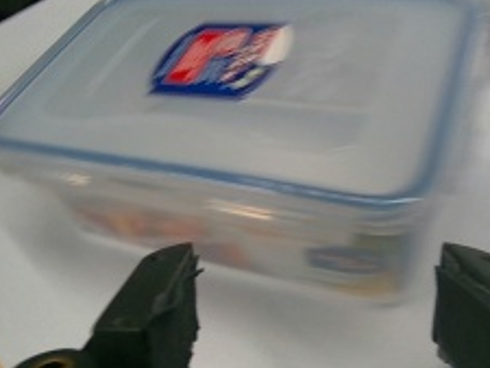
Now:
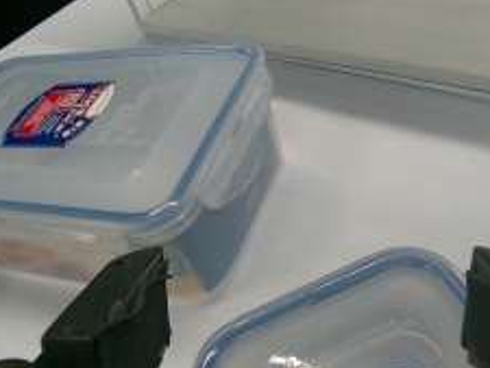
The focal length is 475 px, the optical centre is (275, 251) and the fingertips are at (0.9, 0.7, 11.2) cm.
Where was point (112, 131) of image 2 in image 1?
[302, 88]
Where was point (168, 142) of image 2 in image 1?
[386, 109]
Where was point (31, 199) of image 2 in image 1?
[201, 164]
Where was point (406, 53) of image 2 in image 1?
out of view
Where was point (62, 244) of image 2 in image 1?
[234, 223]
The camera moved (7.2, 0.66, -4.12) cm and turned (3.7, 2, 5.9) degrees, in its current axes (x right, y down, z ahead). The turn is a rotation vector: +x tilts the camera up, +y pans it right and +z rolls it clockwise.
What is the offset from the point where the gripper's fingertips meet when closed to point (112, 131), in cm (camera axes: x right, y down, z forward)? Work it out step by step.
In image 1: (302, 88)
Lens distortion: small
Corrected for the turn = (302, 88) rotated by (-3.7, -2, -5.9) degrees = (270, 121)
Shift in x = 270 - 112 = 158 px
Pixels from centre = 270 - 275 = -5 px
Depth = (focal length × move right - pixels from centre × move ahead) / shift = (475 × 7.2 - (-5) × (-4.12)) / 158 = (3420 - 20.6) / 158 = 3399.4 / 158 = 21.5 cm
Right of the camera = (x - centre x) × depth / focal length = (112 - 275) × 21.5 / 475 = -7.4 cm
Down from the camera = (y - centre y) × depth / focal length = (131 - 251) × 21.5 / 475 = -5.4 cm
From the fingertips = (right, down, depth) - fingertips = (-7.4, -5.4, 21.5) - (0.9, 0.7, 11.2) = (-8.3, -6.1, 10.3) cm
Between the fingers? no
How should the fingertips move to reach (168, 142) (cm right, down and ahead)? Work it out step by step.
In image 1: (386, 109)
Lens distortion: small
Corrected for the turn = (386, 109) rotated by (-3.7, -2, -5.9) degrees = (354, 133)
Shift in x = 354 - 168 = 186 px
Pixels from centre = 354 - 275 = 79 px
Depth = (focal length × move right - pixels from centre × move ahead) / shift = (475 × 7.2 - 79 × (-4.12)) / 186 = (3420 - (-325.48)) / 186 = 3745.48 / 186 = 20.1 cm
Right of the camera = (x - centre x) × depth / focal length = (168 - 275) × 20.1 / 475 = -4.5 cm
Down from the camera = (y - centre y) × depth / focal length = (142 - 251) × 20.1 / 475 = -4.6 cm
From the fingertips = (right, down, depth) - fingertips = (-4.5, -4.6, 20.1) - (0.9, 0.7, 11.2) = (-5.4, -5.3, 8.9) cm
Between the fingers? no
